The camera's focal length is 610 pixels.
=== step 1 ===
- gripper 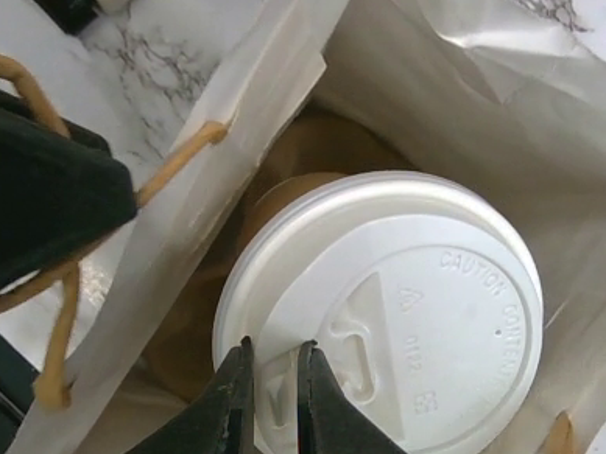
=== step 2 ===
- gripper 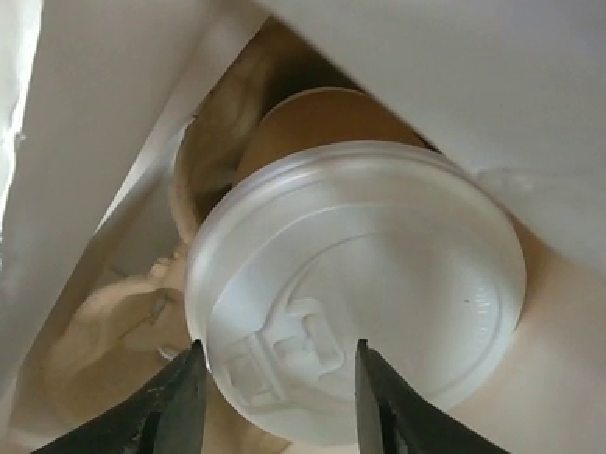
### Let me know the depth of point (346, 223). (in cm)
14.4

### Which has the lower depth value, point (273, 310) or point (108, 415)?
point (108, 415)

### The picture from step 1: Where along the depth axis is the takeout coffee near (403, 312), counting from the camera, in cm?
14.9

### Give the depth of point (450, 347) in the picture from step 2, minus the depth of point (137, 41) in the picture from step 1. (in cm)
-23.8

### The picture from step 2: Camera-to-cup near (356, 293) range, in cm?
15.1

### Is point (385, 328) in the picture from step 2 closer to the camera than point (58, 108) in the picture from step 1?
Yep

